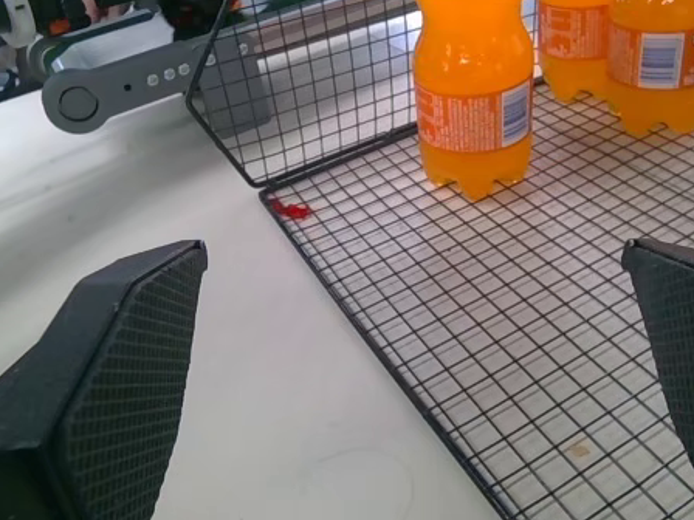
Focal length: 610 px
pixel (411, 435) camera depth - 23.4 cm
farther from camera (pixel (329, 477) vs pixel (518, 20)) - pixel (518, 20)
more distant: pixel (350, 301) or pixel (513, 184) - pixel (513, 184)
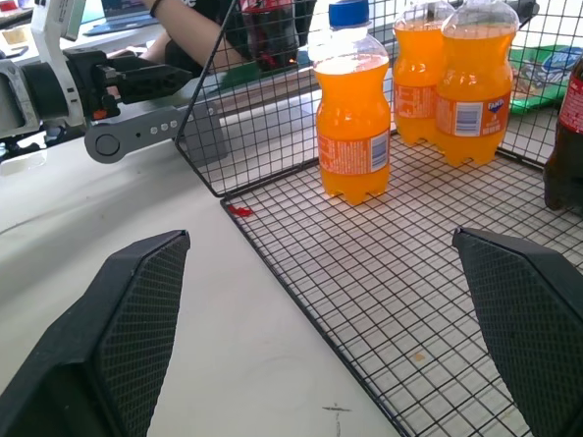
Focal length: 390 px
pixel (0, 353) camera depth - 26.5 cm
farther from camera (pixel (402, 256) vs pixel (473, 149)) - pixel (473, 149)
more distant: pixel (371, 92) or pixel (462, 127) - pixel (462, 127)
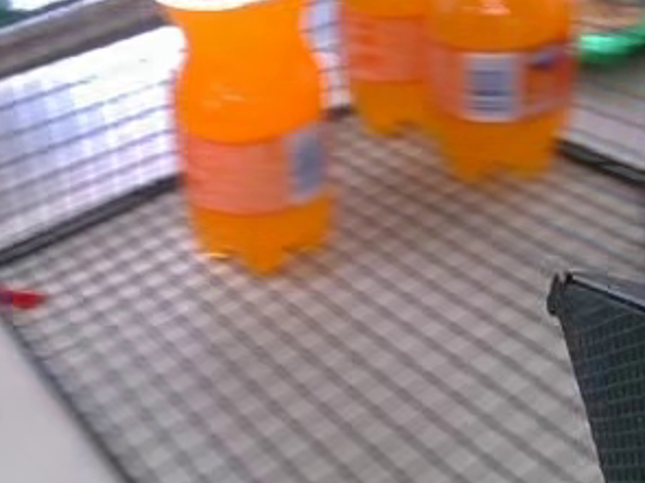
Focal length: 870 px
pixel (99, 438) camera depth - 29.1 cm
farther from camera (pixel (622, 438) vs pixel (44, 315)) - pixel (44, 315)
more distant: pixel (38, 368) or pixel (14, 130) - pixel (14, 130)
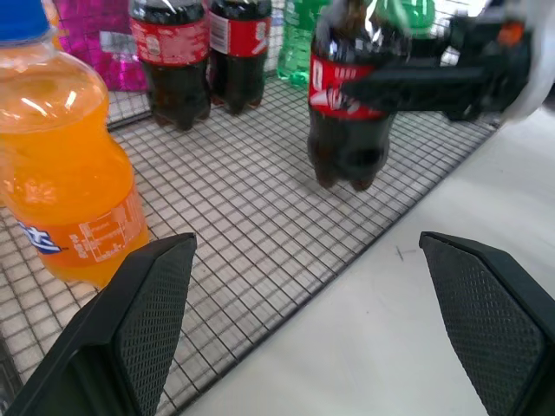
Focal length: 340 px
pixel (382, 101) camera depth - 19.7 cm
farther from camera (pixel (280, 48) vs pixel (382, 368)) - pixel (280, 48)
more distant: pixel (262, 75) or pixel (285, 370) - pixel (262, 75)
